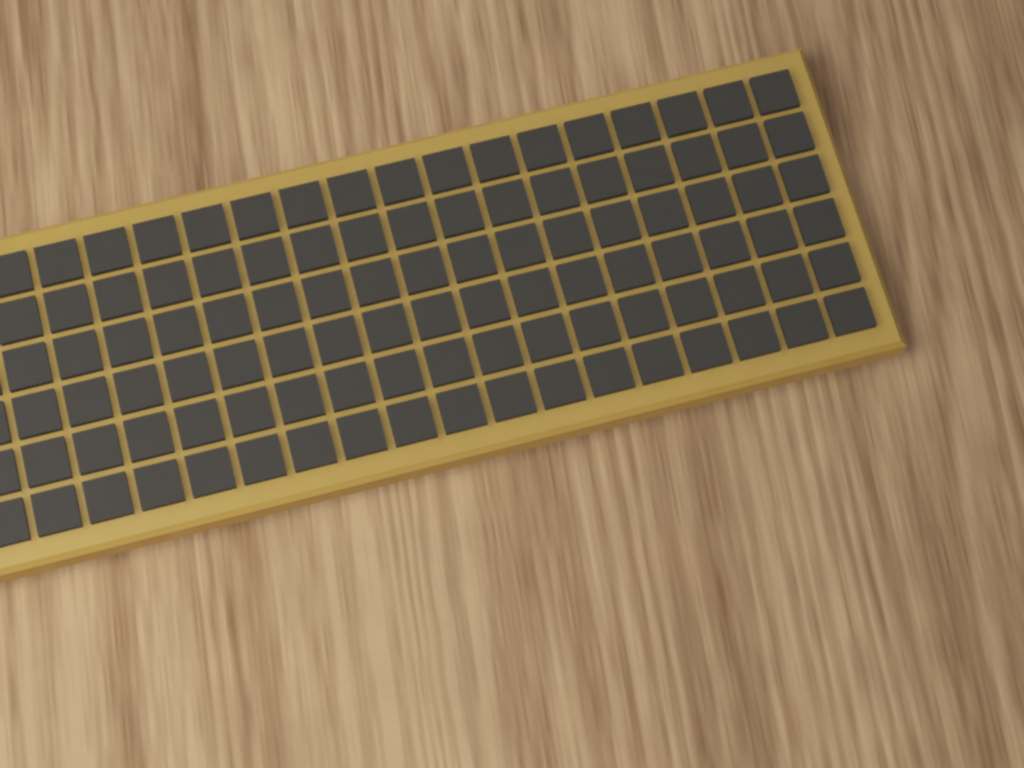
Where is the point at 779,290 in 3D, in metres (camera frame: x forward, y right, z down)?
(0.721, 0.101, -0.035)

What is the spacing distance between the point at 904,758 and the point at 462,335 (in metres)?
0.224

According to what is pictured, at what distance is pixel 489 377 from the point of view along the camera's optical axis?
0.711 metres

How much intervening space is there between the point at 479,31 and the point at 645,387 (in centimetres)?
16.9

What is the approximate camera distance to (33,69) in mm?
763

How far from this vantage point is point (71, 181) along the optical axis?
748 mm

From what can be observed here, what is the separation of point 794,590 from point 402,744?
154 millimetres

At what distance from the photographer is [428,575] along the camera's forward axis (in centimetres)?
70.1

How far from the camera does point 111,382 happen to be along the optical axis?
708 millimetres

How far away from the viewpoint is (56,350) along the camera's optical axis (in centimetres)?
70.8

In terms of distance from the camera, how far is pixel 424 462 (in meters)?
0.701

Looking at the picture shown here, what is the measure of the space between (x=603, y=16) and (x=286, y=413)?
8.41 inches

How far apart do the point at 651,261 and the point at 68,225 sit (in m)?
0.223

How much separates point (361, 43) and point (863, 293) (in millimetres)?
225

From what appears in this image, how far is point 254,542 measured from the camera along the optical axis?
0.704 m

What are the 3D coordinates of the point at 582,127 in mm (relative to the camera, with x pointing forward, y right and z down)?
(740, 27, -100)

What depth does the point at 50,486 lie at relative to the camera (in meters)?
0.695

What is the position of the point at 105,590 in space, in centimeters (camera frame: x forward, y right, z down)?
(69.7, -14.9, 7.6)
